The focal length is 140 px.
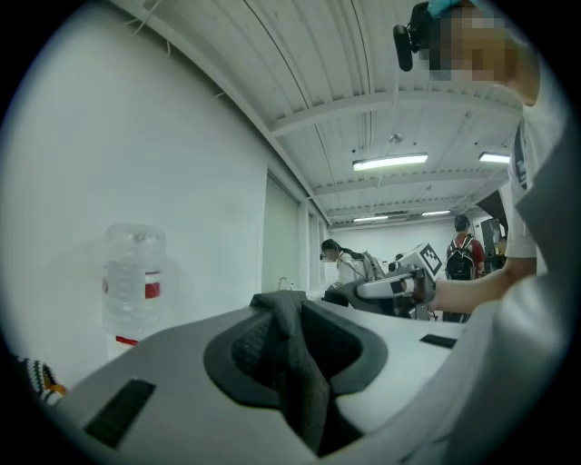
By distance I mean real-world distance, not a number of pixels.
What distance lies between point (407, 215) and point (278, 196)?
182.29 inches

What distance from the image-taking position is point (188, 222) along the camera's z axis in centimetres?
75.3

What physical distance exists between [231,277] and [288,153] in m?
1.89

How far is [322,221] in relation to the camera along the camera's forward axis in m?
4.58

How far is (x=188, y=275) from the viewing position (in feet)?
2.33

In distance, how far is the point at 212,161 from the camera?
93.5 cm

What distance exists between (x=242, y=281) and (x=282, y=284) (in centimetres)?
57.3

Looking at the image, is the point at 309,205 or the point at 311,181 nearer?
the point at 311,181

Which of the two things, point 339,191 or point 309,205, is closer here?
point 339,191

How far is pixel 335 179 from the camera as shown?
2745 millimetres

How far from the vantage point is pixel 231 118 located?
1103mm

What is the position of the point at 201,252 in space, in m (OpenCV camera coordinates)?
(-0.578, 0.156, 0.813)

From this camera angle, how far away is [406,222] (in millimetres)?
4028

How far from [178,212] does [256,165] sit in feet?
3.45

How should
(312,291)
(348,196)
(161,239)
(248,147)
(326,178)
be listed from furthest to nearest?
(348,196)
(326,178)
(312,291)
(248,147)
(161,239)

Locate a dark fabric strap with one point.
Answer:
(295, 364)

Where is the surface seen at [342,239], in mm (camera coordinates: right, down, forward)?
(2112, 375, 5038)

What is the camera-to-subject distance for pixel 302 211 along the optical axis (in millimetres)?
3130
